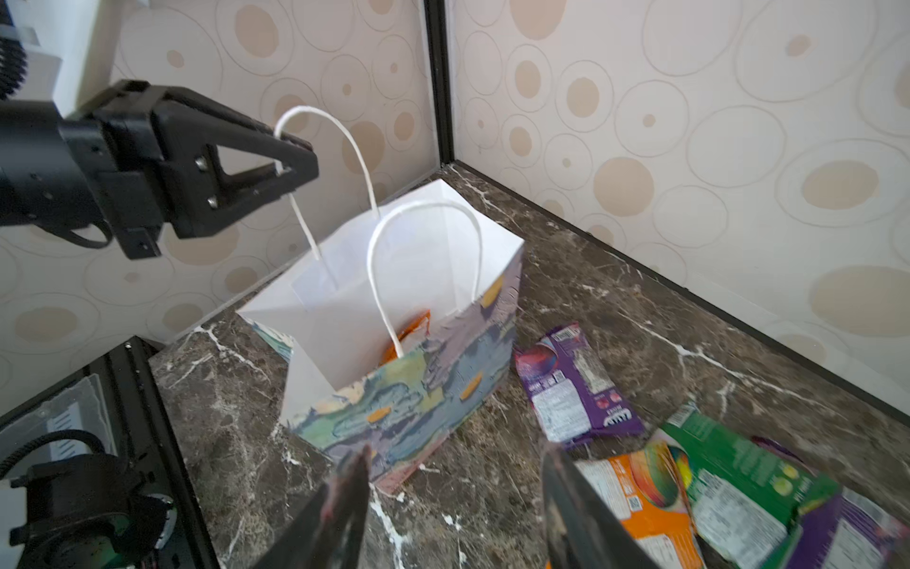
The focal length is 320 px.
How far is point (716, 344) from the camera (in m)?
0.486
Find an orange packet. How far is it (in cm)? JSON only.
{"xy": [636, 482], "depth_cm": 35.3}
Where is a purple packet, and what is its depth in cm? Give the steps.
Position in the image: (579, 404)
Edges: (537, 416), (607, 375)
Apparent size = sqrt((607 - 537)**2 + (416 - 375)**2) = 81 px
Physical size ~ 10.9 cm
Distance = focal length * physical size / apparent size = 320 * 10.9 / 81 = 43.1 cm
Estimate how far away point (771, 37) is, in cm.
34.5
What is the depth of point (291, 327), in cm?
26.5
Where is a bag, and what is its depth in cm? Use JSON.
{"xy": [422, 255], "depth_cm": 35.9}
